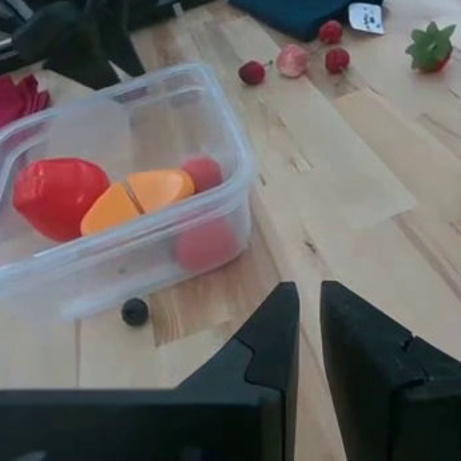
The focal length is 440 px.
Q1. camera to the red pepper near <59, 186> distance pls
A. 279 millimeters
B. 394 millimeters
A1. A

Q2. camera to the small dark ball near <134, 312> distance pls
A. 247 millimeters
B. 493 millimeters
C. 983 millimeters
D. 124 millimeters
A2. A

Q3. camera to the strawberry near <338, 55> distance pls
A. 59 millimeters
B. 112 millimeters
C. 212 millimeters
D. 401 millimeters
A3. D

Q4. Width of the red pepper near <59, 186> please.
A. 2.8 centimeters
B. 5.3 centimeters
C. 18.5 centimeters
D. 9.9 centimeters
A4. B

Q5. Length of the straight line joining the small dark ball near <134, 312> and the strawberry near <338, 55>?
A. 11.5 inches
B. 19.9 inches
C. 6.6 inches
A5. A

